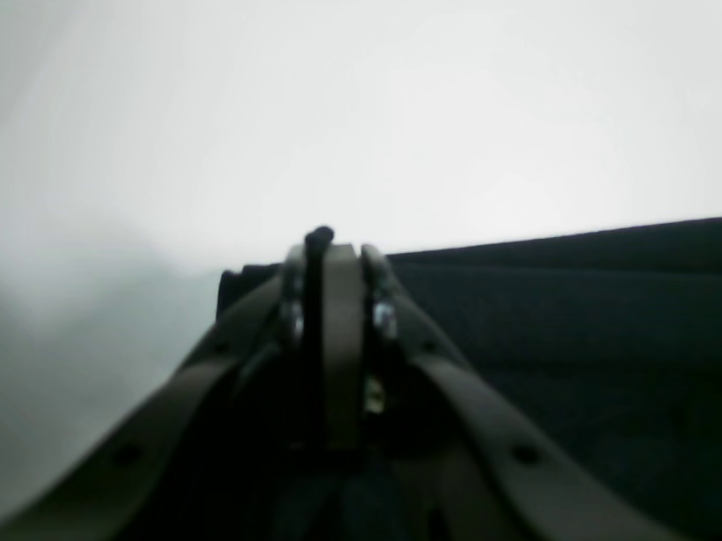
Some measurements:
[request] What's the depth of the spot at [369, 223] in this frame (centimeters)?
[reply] Close to 22.4 cm.
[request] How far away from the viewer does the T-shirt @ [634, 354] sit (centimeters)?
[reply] The T-shirt @ [634, 354] sits about 18.1 cm away.
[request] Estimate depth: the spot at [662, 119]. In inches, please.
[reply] Roughly 8.6 in from the viewpoint.
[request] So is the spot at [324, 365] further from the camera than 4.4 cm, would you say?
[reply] yes
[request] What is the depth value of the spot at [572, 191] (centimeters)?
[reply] The depth is 21.6 cm.
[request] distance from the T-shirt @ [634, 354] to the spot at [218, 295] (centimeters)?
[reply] Best guess: 17.4 cm.
